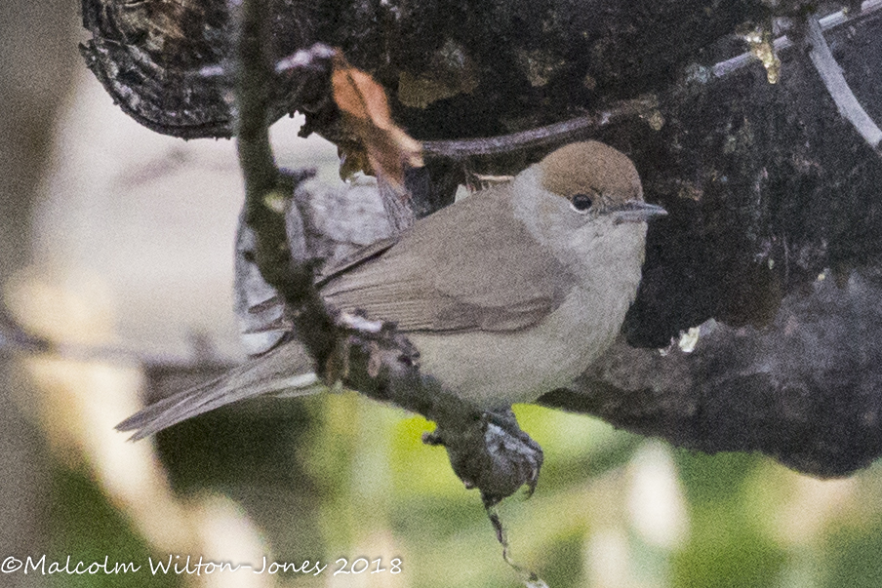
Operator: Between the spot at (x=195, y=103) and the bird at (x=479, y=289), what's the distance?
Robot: 7.6 cm.
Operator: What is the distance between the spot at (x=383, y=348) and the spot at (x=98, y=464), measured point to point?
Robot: 7.1 cm.
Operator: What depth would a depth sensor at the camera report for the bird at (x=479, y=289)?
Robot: 27.2 cm.
